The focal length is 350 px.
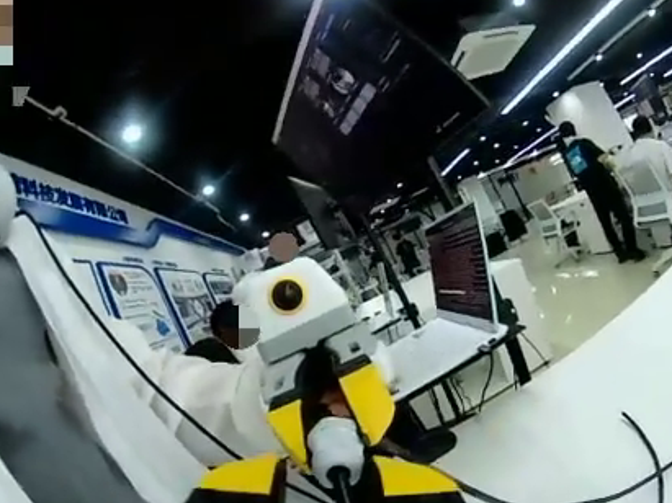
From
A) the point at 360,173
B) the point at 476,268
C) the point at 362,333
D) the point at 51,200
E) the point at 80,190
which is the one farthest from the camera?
the point at 80,190

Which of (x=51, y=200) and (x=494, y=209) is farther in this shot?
(x=494, y=209)

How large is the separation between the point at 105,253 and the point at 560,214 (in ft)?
16.167

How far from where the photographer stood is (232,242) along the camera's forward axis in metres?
4.807

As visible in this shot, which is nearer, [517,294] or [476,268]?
[476,268]

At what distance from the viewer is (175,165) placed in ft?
10.647

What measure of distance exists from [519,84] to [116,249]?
533.1 centimetres

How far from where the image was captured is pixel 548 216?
3.868m

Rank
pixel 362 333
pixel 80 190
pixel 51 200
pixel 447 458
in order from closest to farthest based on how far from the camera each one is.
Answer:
pixel 362 333
pixel 447 458
pixel 51 200
pixel 80 190

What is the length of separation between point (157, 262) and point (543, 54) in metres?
5.206

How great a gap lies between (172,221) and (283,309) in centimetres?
364.4

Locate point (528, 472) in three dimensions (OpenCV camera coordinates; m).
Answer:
(0.275, 0.295, 0.350)

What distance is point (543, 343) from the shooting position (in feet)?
6.274

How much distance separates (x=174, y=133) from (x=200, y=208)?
1.288 meters

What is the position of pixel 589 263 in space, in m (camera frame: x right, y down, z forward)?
(2.974, 0.012, 3.265)

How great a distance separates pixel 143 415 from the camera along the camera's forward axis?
0.262m

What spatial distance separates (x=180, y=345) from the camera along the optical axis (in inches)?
91.81

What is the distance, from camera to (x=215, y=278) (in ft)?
11.997

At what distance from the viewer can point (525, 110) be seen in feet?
16.916

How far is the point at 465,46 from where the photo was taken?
2.488 m

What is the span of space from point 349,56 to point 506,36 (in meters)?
2.983

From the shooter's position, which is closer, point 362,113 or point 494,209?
point 362,113

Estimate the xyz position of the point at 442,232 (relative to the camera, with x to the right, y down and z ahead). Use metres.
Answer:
(0.244, -0.048, 0.770)
